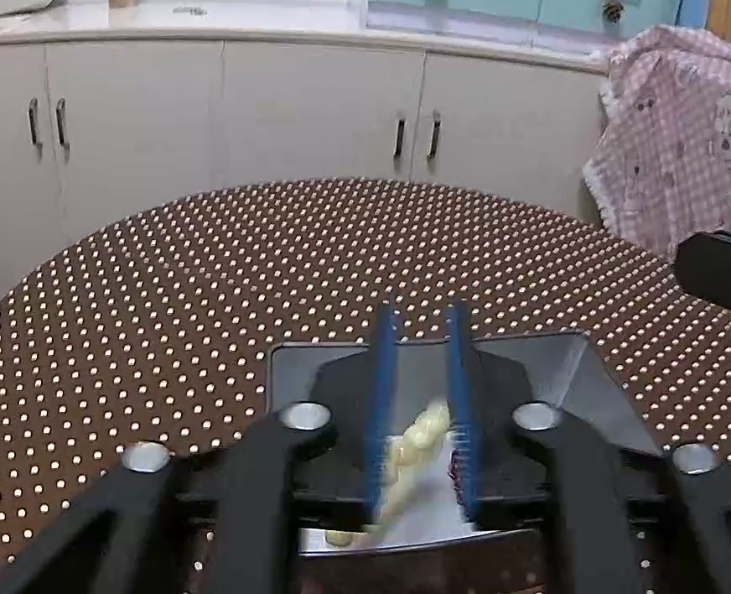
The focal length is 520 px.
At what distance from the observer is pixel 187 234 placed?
0.378m

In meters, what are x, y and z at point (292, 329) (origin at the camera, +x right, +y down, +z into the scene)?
(-0.044, 0.020, 0.310)

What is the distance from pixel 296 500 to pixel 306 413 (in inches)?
0.66

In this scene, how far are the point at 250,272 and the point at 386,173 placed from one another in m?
0.697

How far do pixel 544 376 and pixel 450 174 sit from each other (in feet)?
2.843

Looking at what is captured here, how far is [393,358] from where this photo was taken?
0.100 m

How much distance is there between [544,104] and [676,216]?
0.349 metres

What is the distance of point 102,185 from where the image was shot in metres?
0.950

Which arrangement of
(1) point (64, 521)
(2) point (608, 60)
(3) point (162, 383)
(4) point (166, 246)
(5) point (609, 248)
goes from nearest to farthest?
(1) point (64, 521)
(3) point (162, 383)
(4) point (166, 246)
(5) point (609, 248)
(2) point (608, 60)

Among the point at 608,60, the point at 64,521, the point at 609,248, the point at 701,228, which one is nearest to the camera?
the point at 64,521

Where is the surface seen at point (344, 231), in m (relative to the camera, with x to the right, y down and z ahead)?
(-0.016, -0.051, 0.405)

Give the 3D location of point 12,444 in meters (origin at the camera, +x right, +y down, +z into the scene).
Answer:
(-0.176, 0.084, 0.210)

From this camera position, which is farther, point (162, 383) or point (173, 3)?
point (173, 3)

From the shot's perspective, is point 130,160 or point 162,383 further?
point 130,160

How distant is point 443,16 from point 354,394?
1.009 m

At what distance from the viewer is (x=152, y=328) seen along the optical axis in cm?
29.5

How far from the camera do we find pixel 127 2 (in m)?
1.014

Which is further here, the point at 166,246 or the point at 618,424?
the point at 166,246

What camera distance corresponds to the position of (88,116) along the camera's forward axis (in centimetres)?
86.0

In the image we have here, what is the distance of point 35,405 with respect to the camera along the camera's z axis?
0.232 m

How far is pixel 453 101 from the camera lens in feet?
3.036

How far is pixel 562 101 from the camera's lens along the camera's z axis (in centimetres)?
94.0

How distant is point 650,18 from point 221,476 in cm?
124.0
